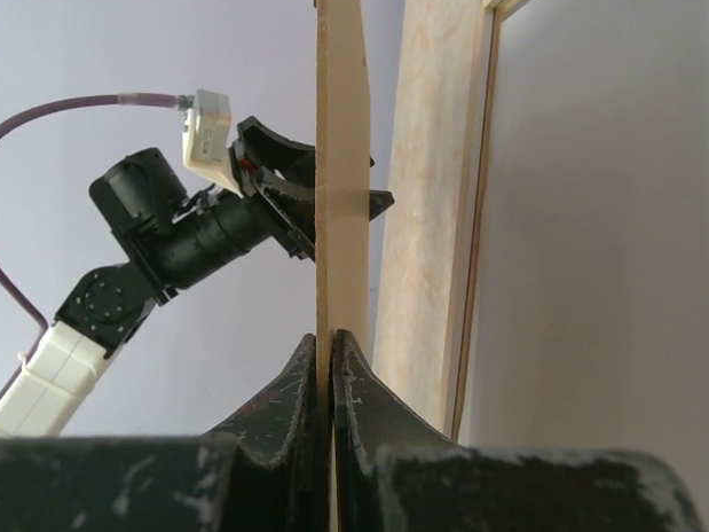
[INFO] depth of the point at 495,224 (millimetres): 381
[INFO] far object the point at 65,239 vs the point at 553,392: point at 65,239
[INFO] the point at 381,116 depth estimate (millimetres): 736
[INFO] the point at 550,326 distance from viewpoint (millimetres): 302
